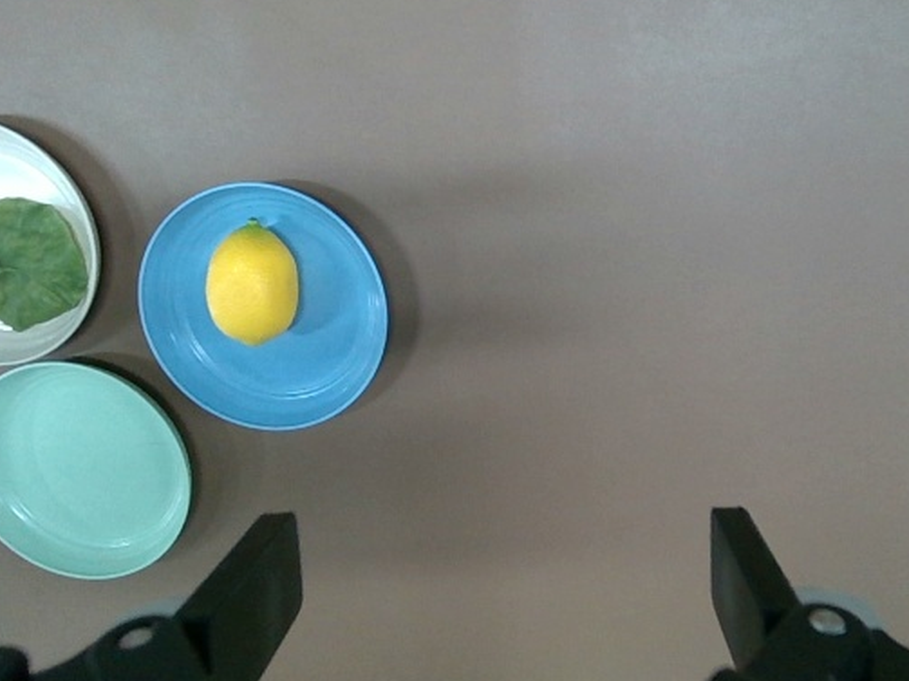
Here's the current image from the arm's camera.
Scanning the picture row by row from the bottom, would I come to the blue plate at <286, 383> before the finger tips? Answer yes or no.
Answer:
No.
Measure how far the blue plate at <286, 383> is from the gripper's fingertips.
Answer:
Roughly 44.9 cm.
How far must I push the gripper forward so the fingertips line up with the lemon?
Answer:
About 33.0 cm, forward only.
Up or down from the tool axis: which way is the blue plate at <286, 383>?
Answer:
Go down.
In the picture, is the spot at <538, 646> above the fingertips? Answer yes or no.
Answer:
No.
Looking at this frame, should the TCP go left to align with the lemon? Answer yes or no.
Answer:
Yes.
